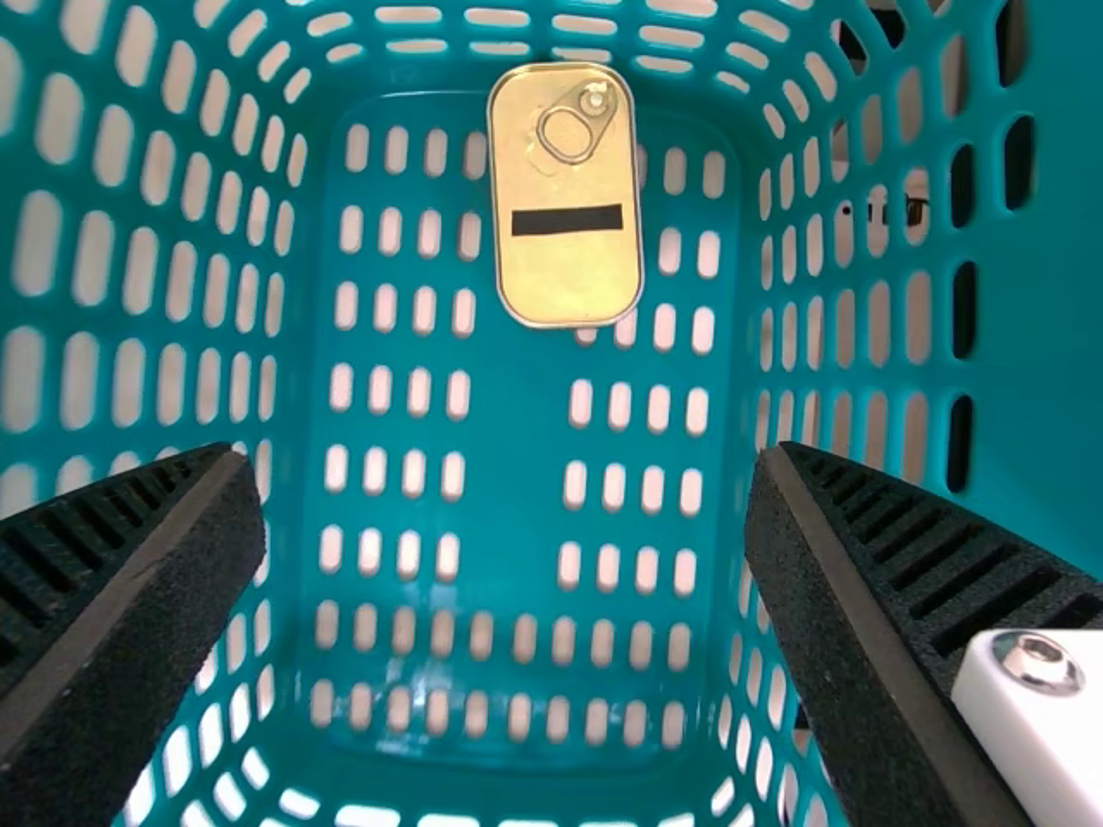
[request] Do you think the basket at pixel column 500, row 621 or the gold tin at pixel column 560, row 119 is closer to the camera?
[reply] the gold tin
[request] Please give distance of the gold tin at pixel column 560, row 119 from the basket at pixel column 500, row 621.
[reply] 21.8 centimetres
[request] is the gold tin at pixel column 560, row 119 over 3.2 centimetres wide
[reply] yep
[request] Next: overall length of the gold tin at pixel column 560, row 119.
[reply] 10.1 centimetres
